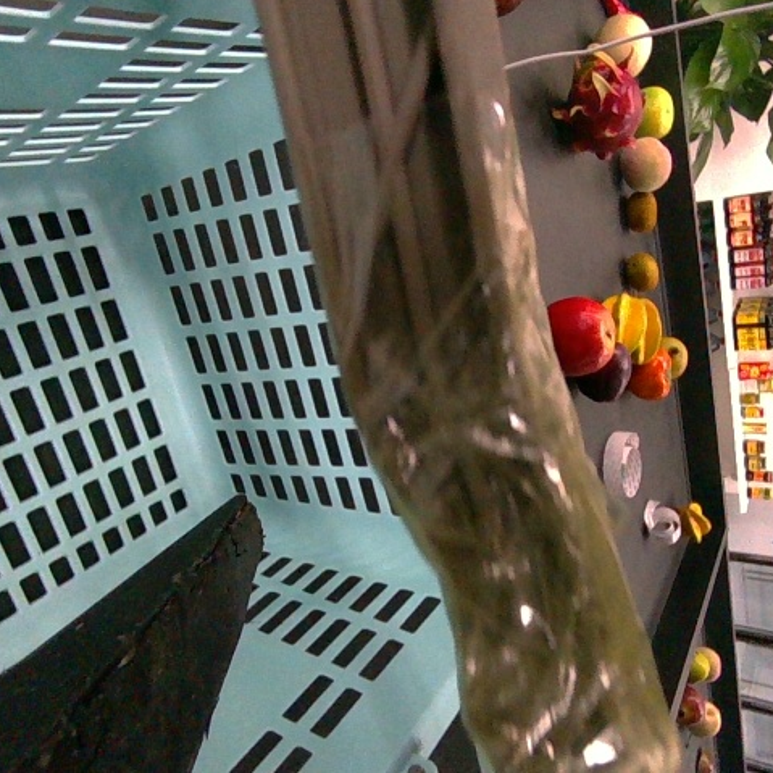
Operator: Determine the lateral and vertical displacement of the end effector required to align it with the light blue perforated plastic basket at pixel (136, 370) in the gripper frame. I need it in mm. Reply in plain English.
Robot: To line the gripper up with the light blue perforated plastic basket at pixel (136, 370) in its own frame, it should move 182 mm left and 98 mm down.
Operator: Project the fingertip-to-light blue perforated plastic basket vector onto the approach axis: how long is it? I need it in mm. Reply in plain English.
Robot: Estimated 234 mm.
